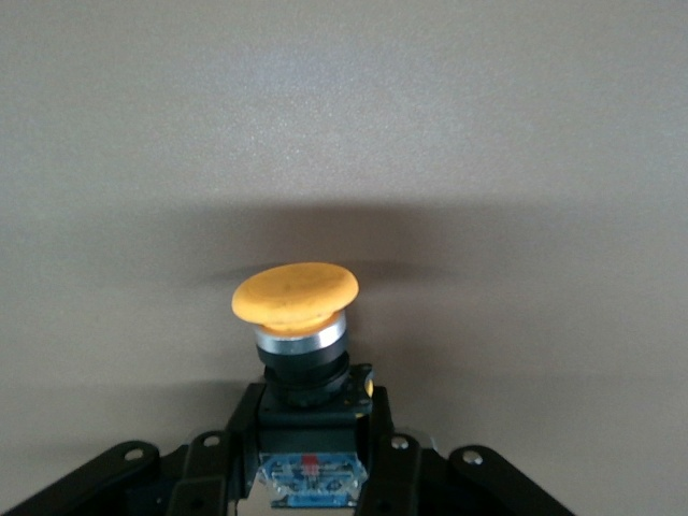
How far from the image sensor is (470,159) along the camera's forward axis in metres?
0.15

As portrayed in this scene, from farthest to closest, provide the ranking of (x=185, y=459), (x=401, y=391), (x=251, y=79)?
(x=401, y=391) > (x=251, y=79) > (x=185, y=459)

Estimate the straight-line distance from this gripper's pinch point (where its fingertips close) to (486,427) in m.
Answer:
0.07

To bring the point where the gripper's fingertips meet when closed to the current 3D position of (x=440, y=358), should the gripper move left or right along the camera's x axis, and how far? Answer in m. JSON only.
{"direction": "right", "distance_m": 0.047}

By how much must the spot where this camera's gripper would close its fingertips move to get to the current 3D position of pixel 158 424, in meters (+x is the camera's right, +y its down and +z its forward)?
(-0.065, 0.007, 0.003)

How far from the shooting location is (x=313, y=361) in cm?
12.7

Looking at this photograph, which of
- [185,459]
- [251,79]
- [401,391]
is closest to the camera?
[185,459]

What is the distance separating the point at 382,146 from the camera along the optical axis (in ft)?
0.48

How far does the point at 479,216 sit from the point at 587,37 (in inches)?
2.72

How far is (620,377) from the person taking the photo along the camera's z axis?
0.529 ft

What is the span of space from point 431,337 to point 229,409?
85mm

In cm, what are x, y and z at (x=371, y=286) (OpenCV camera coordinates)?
(0.9, 1.0, 15.5)

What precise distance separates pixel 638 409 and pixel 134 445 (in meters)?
0.18

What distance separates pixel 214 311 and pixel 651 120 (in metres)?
0.17

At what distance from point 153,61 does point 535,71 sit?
131 mm

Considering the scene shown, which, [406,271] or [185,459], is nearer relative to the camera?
[185,459]

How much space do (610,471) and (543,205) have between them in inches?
4.49

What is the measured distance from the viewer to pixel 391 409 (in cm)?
16.4

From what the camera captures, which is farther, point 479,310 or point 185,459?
point 479,310

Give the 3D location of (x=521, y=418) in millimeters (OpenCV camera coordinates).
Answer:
(70, 63, 165)

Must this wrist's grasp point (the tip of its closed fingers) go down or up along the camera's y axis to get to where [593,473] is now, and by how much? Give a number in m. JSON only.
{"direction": "down", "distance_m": 0.028}

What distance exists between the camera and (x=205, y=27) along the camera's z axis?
14.0 centimetres

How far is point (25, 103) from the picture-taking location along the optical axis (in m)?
0.14

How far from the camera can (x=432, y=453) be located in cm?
12.1

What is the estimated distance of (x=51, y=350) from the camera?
16.1 centimetres

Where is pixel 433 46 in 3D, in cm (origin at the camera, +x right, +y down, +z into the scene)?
(3.0, -7.2, 14.0)
